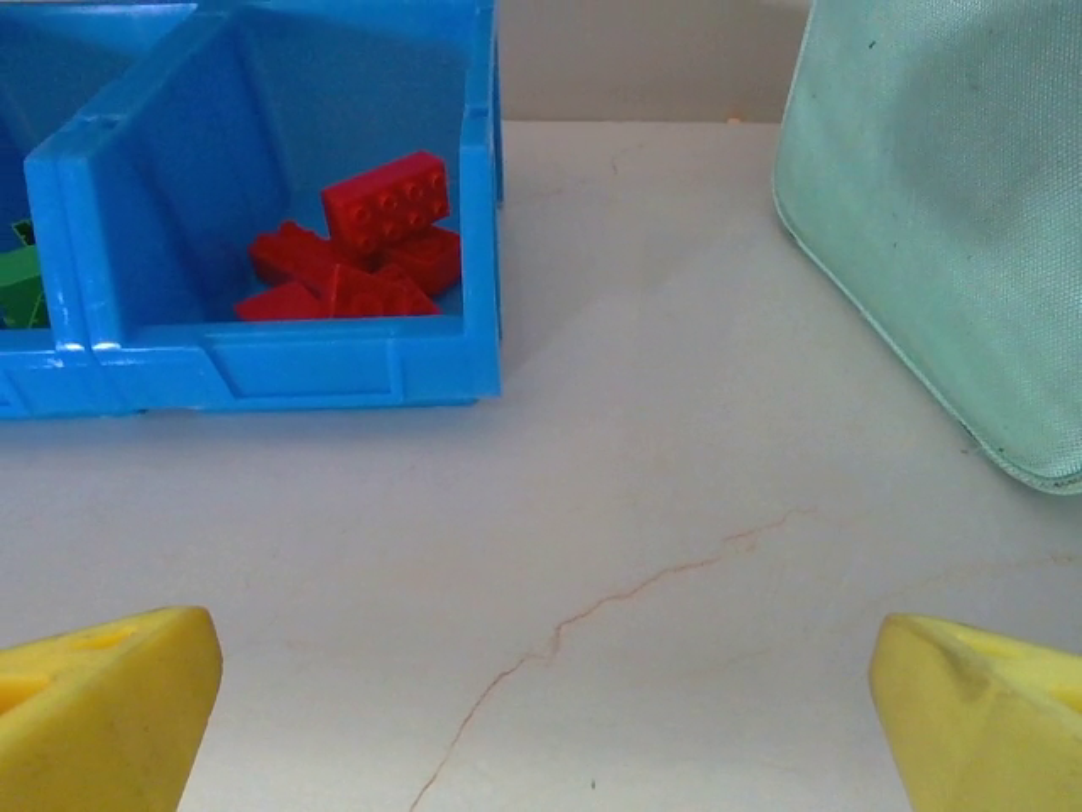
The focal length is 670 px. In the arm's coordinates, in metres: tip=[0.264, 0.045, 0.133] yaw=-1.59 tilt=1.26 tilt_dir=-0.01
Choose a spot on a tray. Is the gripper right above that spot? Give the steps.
Tray: at (431, 359)
Spot straight below the gripper: below the image
Offset right in the image ≈ -0.045 m
Offset up in the image ≈ 0.151 m
Image right, in the arm's axes = (cos(yaw), sin(yaw)) = (cos(-1.59), sin(-1.59)) = (-0.019, -1.000)
Image up, in the arm's axes = (-sin(yaw), cos(yaw)) = (1.000, -0.019)
Move = offset right × image right + offset up × image up = -0.045 × (-0.019, -1.000) + 0.151 × (1.000, -0.019) = (0.152, 0.042) m
Target = tip + move = (0.264, 0.045) + (0.152, 0.042) = (0.416, 0.087) m
Length of the move = √(0.152² + 0.042²) = 0.158 m
Lined up (within 0.02 m)? 0.158 ≥ 0.02, so no
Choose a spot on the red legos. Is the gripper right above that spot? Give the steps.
Red legos: at (364, 246)
Spot straight below the gripper: below the image
Offset right in the image ≈ -0.091 m
Offset up in the image ≈ 0.243 m
Image right, in the arm's axes = (cos(yaw), sin(yaw)) = (cos(-1.59), sin(-1.59)) = (-0.019, -1.000)
Image up, in the arm's axes = (-sin(yaw), cos(yaw)) = (1.000, -0.019)
Move = offset right × image right + offset up × image up = -0.091 × (-0.019, -1.000) + 0.243 × (1.000, -0.019) = (0.245, 0.086) m
Target = tip + move = (0.264, 0.045) + (0.245, 0.086) = (0.509, 0.131) m
Length of the move = √(0.245² + 0.086²) = 0.260 m
Lined up (within 0.02 m)? 0.260 ≥ 0.02, so no
